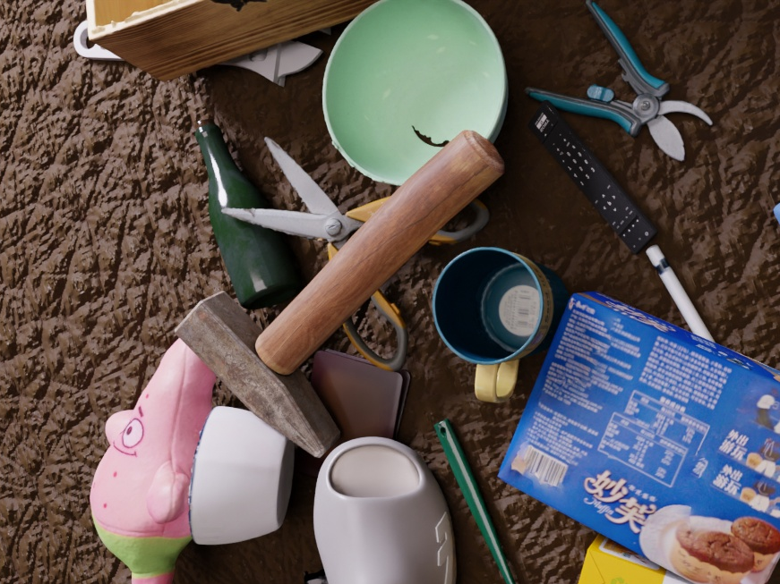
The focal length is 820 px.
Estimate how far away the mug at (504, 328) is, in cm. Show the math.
Opposite edges: (559, 277), (475, 394)
Real span parallel to the image plane ≈ 11.0 cm
Apparent span = √((559 − 475)² + (394 − 277)²) = 144 px
Distance = focal length × real span / apparent span = 820 × 11.0 / 144 = 62.6 cm
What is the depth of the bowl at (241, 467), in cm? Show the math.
Opposite edges: (233, 407), (233, 543)
Real span parallel to the image plane ≈ 11.5 cm
Apparent span = 543 − 407 = 136 px
Distance = focal length × real span / apparent span = 820 × 11.5 / 136 = 69.3 cm
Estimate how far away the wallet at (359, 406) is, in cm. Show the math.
Opposite edges: (334, 351), (312, 476)
Real span parallel to the image plane ≈ 11.1 cm
Apparent span = √((334 − 312)² + (476 − 351)²) = 127 px
Distance = focal length × real span / apparent span = 820 × 11.1 / 127 = 71.7 cm
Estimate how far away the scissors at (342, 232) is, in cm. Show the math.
Opposite edges: (221, 212), (399, 318)
Real span parallel to the image plane ≈ 17.4 cm
Apparent span = √((399 − 221)² + (318 − 212)²) = 207 px
Distance = focal length × real span / apparent span = 820 × 17.4 / 207 = 68.9 cm
